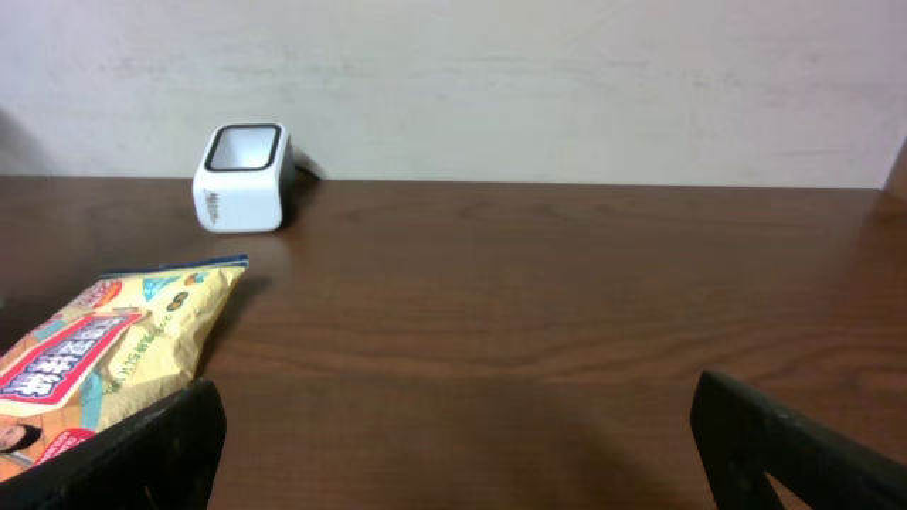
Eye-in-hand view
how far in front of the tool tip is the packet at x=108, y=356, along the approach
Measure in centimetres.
The packet at x=108, y=356 is 16.3 cm ahead.
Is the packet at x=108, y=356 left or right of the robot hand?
Left, I think.
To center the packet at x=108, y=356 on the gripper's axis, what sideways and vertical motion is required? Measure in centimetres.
It's 21.8 cm to the left and 10.9 cm down.
